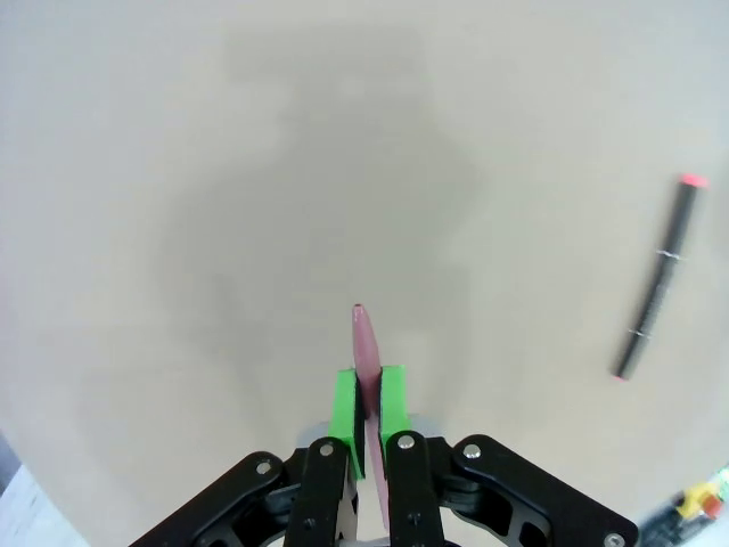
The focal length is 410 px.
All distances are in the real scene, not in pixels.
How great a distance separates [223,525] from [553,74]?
0.683ft

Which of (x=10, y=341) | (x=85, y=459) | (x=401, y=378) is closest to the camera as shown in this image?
(x=401, y=378)

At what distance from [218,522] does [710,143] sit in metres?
0.292

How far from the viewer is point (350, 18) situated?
14.6 centimetres

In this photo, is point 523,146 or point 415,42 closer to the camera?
point 415,42

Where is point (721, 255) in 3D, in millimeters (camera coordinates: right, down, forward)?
(241, -20, 206)

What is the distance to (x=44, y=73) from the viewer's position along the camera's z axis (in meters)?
0.138

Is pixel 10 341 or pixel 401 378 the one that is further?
pixel 10 341

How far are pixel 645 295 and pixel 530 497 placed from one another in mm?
189

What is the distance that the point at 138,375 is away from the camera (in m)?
0.205

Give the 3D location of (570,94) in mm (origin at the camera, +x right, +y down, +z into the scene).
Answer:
(95, -89, 163)

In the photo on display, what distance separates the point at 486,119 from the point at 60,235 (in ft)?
0.708

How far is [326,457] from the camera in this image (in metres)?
0.100

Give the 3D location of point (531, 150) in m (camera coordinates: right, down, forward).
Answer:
(0.076, -0.062, 0.174)

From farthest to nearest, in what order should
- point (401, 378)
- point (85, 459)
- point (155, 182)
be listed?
point (85, 459), point (155, 182), point (401, 378)

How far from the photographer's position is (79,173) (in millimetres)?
161

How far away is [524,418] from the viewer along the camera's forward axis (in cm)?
24.1

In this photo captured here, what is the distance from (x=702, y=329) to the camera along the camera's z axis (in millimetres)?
230

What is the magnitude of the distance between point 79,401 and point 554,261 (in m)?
0.291

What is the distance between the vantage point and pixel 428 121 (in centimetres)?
16.6

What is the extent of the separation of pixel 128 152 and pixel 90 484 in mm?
249

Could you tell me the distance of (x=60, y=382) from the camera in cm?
20.4

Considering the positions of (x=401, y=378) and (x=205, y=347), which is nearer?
(x=401, y=378)
